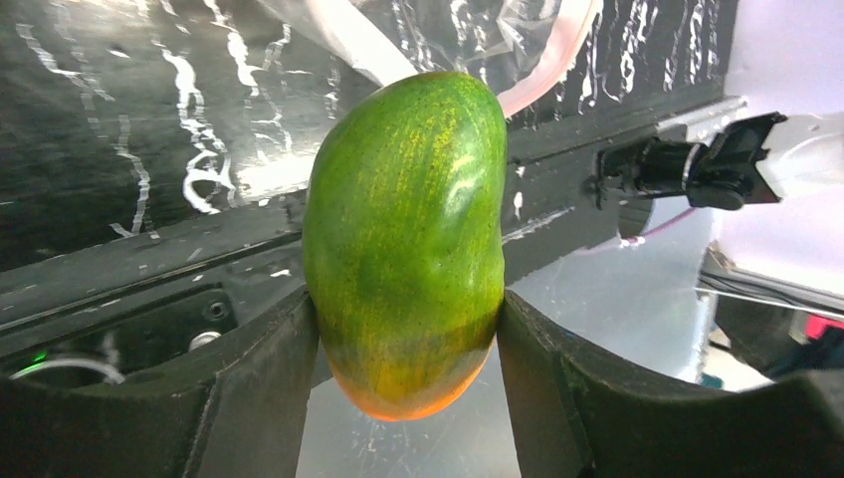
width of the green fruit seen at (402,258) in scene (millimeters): 58
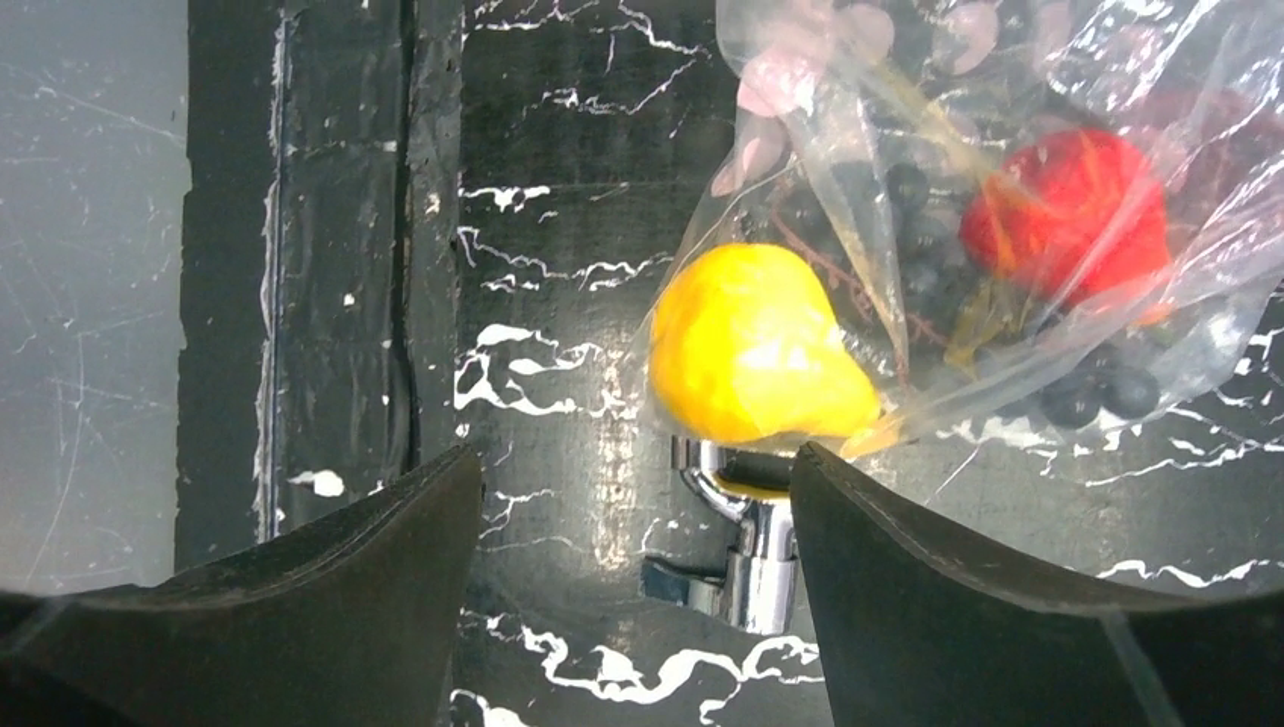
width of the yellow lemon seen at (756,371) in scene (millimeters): 67
